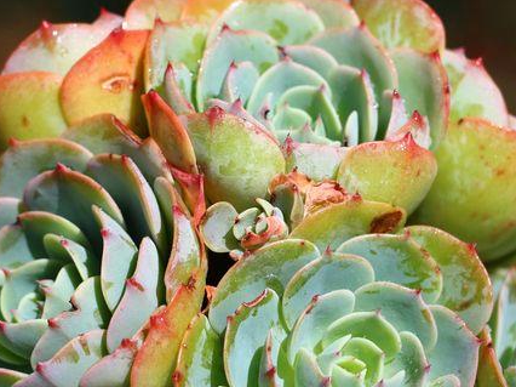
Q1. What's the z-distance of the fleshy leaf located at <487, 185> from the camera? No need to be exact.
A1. Roughly 33 cm.

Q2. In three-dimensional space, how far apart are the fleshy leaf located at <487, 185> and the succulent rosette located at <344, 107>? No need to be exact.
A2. Roughly 3 cm.

